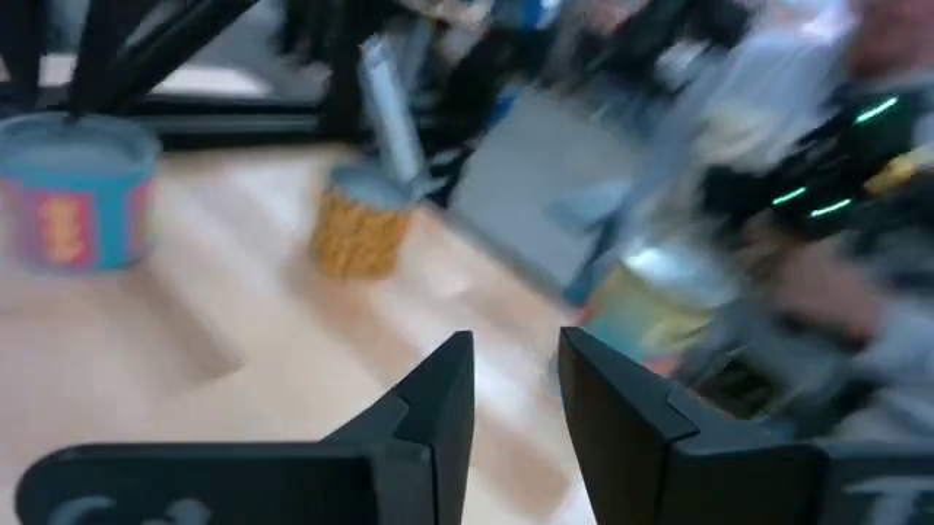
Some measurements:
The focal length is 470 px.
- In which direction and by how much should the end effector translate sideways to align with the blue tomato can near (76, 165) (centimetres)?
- Approximately 20.2 centimetres to the left.
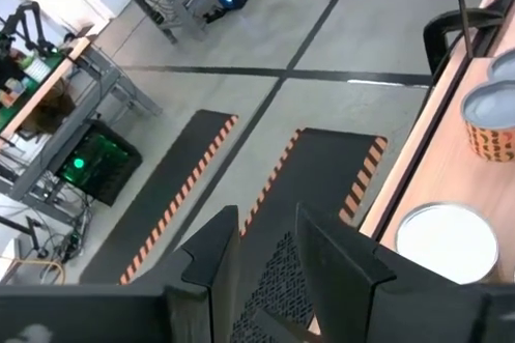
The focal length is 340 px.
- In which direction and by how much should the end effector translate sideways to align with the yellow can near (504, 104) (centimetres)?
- Approximately 25.5 centimetres to the right.
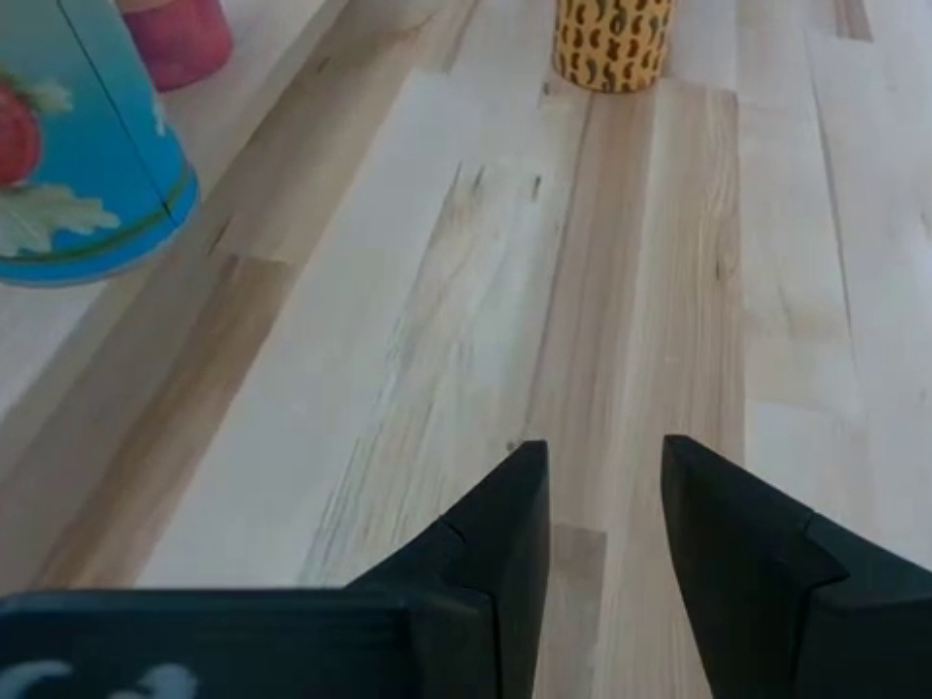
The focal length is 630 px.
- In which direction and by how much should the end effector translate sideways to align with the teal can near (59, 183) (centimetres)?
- Approximately 13.9 centimetres to the left.
